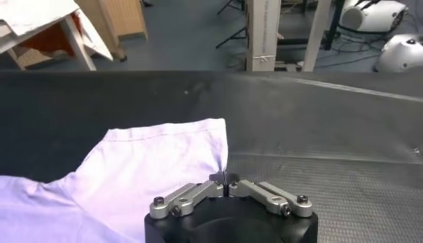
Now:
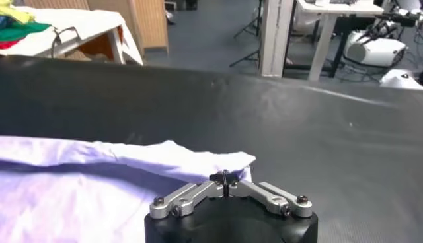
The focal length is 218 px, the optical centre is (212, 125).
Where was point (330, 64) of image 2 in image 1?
[325, 36]
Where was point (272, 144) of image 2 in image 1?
hidden
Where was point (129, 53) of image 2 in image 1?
[92, 46]
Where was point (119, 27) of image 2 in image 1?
[74, 15]
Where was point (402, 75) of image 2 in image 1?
[408, 41]
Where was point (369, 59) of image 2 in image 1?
[367, 25]
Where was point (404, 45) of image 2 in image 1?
[404, 6]
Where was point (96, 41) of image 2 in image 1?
[48, 35]
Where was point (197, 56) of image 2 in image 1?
[179, 40]
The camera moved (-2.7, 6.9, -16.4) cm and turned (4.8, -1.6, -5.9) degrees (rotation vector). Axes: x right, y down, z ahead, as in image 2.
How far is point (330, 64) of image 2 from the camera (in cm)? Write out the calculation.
Same point in image 1: (325, 36)
Lens distortion: small
With the camera's turn undone = (325, 36) rotated by (-4.8, 1.6, 5.9) degrees = (337, 68)
Shift in x = 337 - 330 = 7 px, too small to triangulate
Depth by eye ≈ 218.1 cm
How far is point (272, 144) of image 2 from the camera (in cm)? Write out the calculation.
Same point in image 1: hidden, so can't triangulate
Depth by eye ≈ 34.7 cm
